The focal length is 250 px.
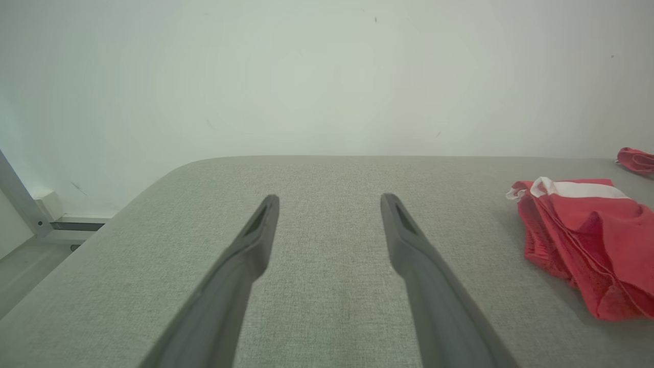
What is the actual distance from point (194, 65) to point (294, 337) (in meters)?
0.633

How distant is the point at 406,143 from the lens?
2.172 ft

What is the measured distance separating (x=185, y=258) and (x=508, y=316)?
30.6 centimetres

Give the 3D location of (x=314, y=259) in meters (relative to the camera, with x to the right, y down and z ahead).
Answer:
(-0.012, 0.066, 0.251)

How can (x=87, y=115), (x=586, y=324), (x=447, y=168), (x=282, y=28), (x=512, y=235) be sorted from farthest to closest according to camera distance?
(x=87, y=115) > (x=282, y=28) > (x=447, y=168) > (x=512, y=235) > (x=586, y=324)

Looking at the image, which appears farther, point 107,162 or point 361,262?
point 107,162

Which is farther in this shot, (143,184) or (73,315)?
(143,184)

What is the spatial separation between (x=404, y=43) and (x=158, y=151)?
685 millimetres

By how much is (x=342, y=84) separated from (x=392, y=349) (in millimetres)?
562

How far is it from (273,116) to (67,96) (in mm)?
532

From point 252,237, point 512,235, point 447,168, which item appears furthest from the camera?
point 447,168

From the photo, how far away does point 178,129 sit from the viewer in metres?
0.639

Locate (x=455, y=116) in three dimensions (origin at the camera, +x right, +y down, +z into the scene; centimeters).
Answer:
(33.0, -20.0, 62.8)

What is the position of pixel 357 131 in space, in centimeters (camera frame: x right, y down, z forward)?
(8.1, -16.5, 64.7)

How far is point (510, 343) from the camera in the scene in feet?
0.599

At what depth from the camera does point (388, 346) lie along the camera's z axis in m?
0.185

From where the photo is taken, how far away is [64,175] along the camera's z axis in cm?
70.0

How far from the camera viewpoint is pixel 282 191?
0.356m

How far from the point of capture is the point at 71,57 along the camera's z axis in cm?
55.5

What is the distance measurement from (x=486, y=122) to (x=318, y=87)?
1.448 ft

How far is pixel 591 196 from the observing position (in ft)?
0.814

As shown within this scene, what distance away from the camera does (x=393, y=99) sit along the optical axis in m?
0.609

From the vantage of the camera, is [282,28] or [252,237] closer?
[252,237]
